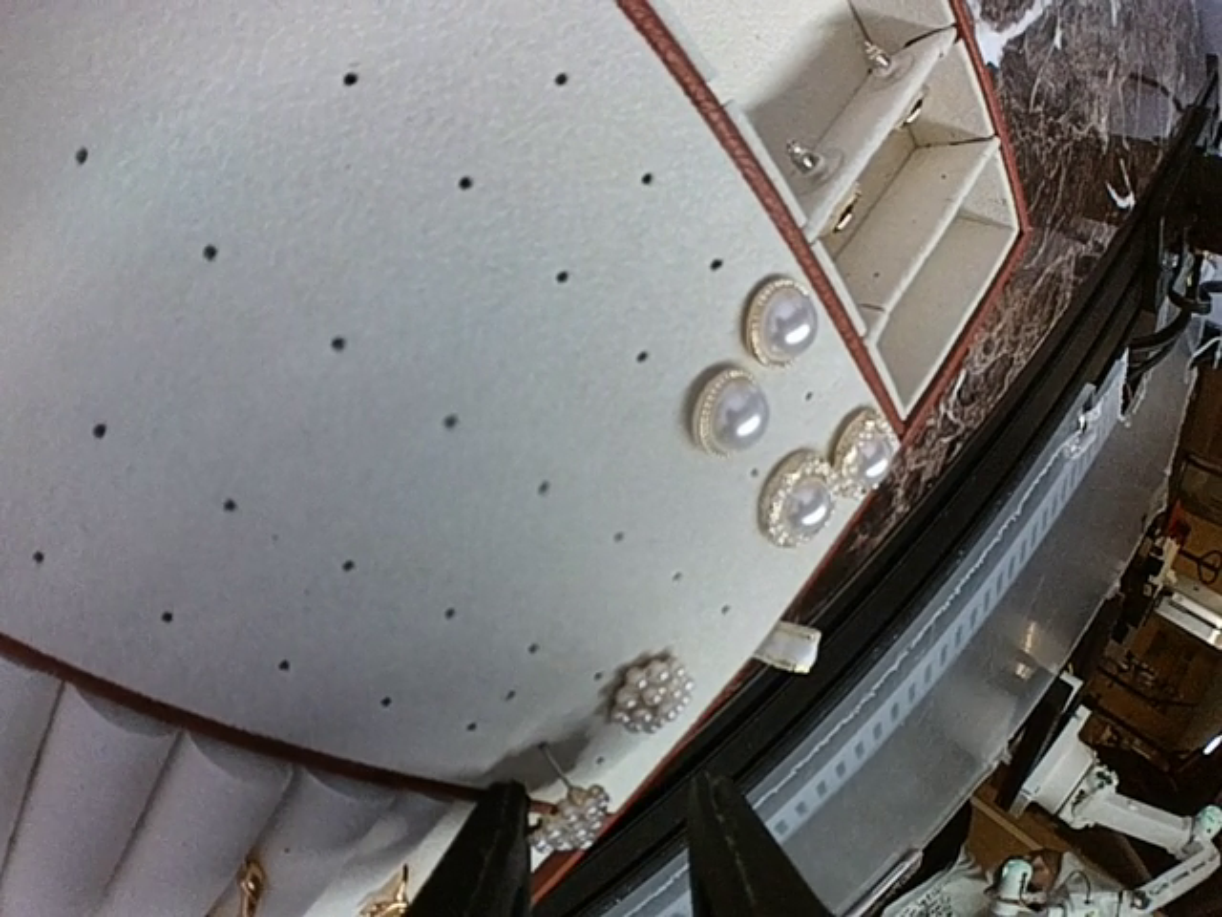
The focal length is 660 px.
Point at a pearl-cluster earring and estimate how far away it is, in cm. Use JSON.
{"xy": [652, 698], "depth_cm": 9.6}
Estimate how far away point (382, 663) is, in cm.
7.1
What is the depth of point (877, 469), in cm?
10.3
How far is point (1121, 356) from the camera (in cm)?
27.3
